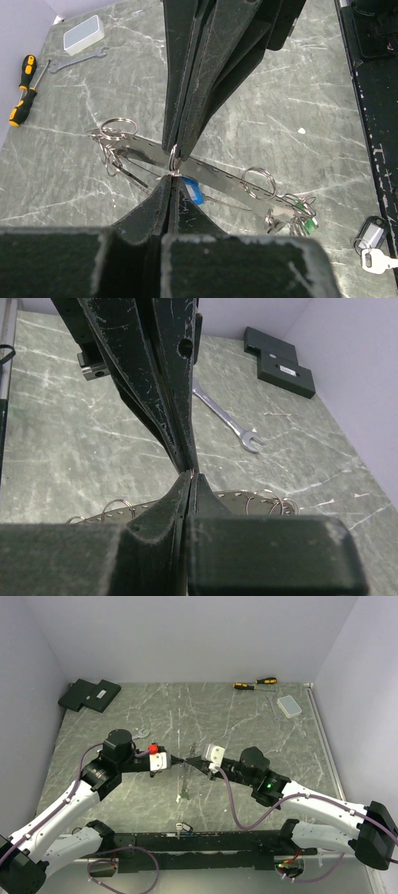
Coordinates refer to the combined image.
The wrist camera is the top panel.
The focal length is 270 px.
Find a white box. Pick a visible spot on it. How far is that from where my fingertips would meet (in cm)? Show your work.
Where the fingertips would meet: at (173, 182), depth ≈ 14.9 cm
White box: at (83, 34), depth ≈ 64.9 cm
Ahead = object depth - fingertip depth = 64.9 - 14.9 = 50.0 cm
Right of the fingertips ≈ -24.0 cm
Down from the fingertips ≈ -30.1 cm
Straight-line distance = √(ahead² + right² + down²) = √(50.0² + (-24.0)² + (-30.1)²) = 63.1 cm
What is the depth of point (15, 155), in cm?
58.1
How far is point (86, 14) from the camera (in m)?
0.730
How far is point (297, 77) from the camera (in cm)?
40.9
